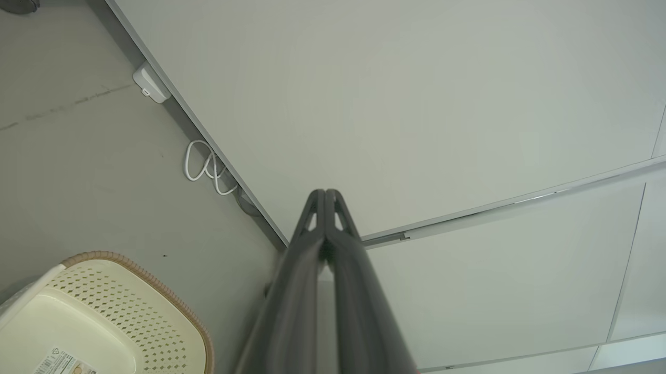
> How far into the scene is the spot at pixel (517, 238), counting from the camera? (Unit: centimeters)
88.8 centimeters from the camera.
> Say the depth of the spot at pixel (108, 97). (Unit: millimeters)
Roughly 553 millimeters from the viewpoint.
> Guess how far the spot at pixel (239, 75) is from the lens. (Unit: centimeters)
Somewhere near 62.5 centimeters.
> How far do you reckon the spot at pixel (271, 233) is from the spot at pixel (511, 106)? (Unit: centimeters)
88.6 centimeters or so.
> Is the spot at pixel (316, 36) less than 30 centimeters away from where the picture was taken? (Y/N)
N
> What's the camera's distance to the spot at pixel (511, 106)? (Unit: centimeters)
Depth: 64.0 centimeters.
